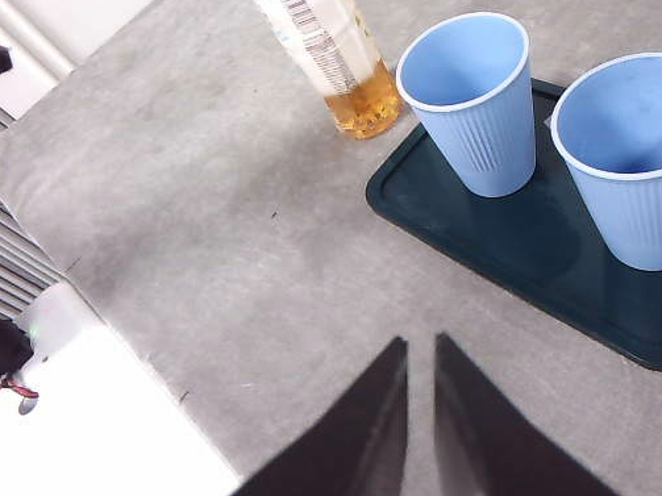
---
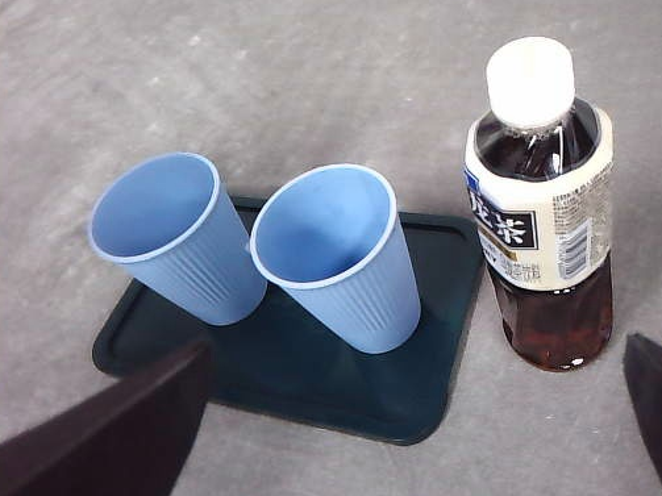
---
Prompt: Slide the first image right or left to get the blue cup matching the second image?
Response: left

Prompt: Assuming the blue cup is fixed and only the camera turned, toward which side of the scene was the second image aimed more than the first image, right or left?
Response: right

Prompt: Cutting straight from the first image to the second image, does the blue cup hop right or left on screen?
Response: left

